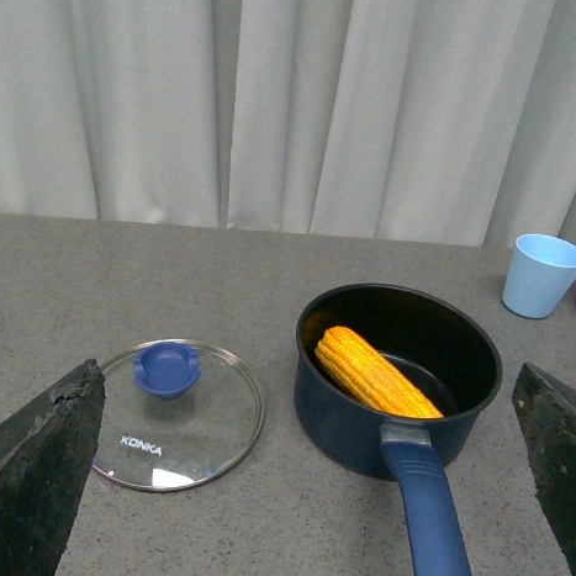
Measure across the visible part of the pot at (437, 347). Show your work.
Actual span ≈ 13.4 cm
Opposite edges: (298, 413), (465, 440)
Apparent span = sqrt((465 - 298)^2 + (440 - 413)^2) = 169 px
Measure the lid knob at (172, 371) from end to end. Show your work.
Actual span ≈ 5.3 cm
Opposite edges: (135, 371), (199, 371)
Apparent span = 199 - 135 = 64 px
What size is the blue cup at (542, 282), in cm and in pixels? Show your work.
Actual span ≈ 10.3 cm
Opposite edges: (534, 318), (554, 237)
Apparent span = sqrt((554 - 534)^2 + (318 - 237)^2) = 83 px
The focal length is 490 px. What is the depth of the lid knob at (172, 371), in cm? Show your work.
Depth = focal length * actual span / apparent span = 490 * 5.3 / 64 = 40.6 cm
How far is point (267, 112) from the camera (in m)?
0.626
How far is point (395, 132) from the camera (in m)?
0.664
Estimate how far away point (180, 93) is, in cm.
62.8
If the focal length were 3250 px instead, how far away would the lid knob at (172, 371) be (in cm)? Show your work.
Depth = focal length * actual span / apparent span = 3250 * 5.3 / 64 = 269.1 cm
